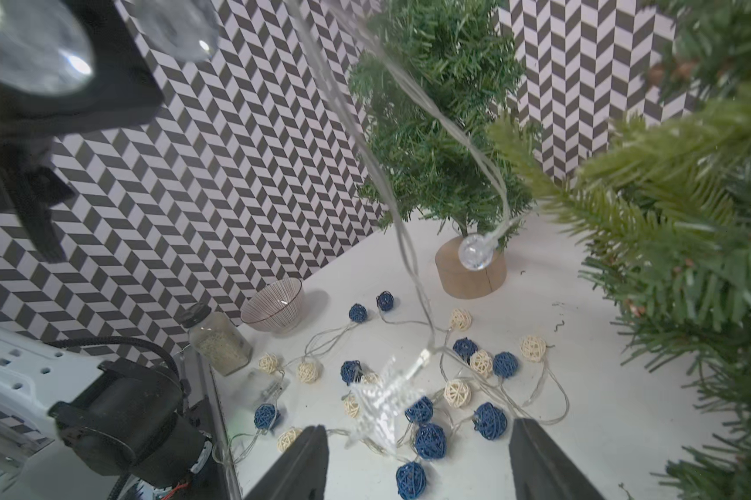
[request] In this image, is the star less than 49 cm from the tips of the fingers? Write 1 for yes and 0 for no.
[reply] 1
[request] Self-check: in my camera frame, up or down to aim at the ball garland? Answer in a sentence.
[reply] For the jaws to point directly at the ball garland, the camera frame direction is down.
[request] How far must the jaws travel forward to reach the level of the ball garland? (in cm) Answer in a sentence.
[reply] The approach-axis offset between the TCP and the ball garland is 12.3 cm.
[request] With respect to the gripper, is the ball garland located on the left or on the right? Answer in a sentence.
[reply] Relative to the end effector, the ball garland falls on the right.
